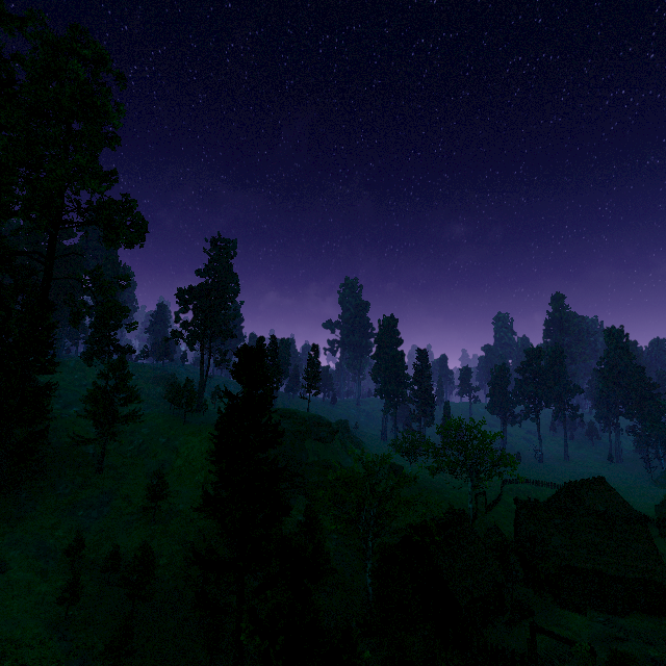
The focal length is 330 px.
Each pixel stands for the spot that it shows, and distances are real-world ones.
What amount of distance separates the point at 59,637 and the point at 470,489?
154ft

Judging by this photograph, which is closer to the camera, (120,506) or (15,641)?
(15,641)

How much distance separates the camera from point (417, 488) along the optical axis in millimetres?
66562

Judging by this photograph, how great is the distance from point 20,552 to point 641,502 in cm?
10311

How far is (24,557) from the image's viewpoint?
32.8 metres

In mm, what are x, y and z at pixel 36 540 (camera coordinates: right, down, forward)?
(-30978, 21723, 34844)

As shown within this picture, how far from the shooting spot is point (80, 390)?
251 feet

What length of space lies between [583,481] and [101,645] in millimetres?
68310

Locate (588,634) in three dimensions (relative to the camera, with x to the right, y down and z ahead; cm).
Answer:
(2245, 2648, 2927)

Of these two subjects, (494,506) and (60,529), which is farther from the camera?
(494,506)

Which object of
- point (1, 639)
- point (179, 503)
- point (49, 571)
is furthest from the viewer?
point (179, 503)

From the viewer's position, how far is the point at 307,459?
65.4 meters

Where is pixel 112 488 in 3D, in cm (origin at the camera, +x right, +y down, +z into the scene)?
(-2964, 2095, 4484)

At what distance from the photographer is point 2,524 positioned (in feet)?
117

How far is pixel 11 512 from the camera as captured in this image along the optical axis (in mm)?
37625

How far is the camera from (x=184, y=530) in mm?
40625

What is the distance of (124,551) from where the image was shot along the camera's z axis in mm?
36719

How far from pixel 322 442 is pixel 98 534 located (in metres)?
40.5

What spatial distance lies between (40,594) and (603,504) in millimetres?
74219

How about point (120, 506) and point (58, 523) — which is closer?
point (58, 523)

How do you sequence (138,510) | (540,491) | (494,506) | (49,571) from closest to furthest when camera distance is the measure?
(49,571) → (138,510) → (494,506) → (540,491)

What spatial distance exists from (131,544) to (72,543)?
19.5ft

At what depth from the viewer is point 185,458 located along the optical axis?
181ft
